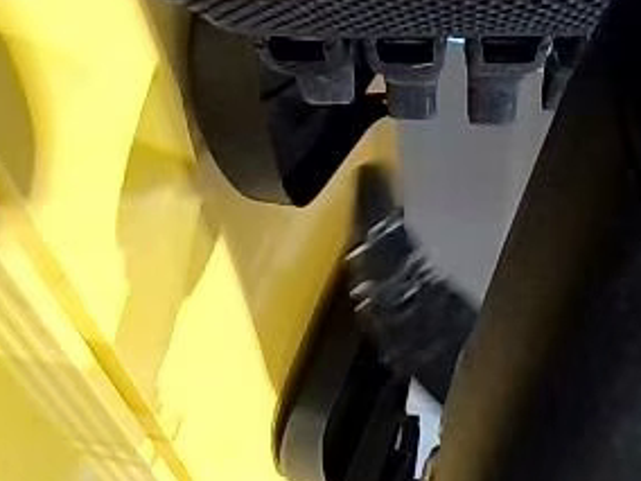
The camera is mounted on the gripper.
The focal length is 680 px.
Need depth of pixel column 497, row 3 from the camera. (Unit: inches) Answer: 2.9 inches
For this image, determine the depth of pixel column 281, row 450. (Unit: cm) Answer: 50.4 centimetres
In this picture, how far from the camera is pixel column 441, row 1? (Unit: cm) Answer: 7.7 centimetres
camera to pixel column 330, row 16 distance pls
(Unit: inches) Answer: 3.4 inches
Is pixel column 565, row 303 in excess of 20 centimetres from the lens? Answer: nope
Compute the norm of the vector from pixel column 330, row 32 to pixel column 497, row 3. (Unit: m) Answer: 0.025 metres
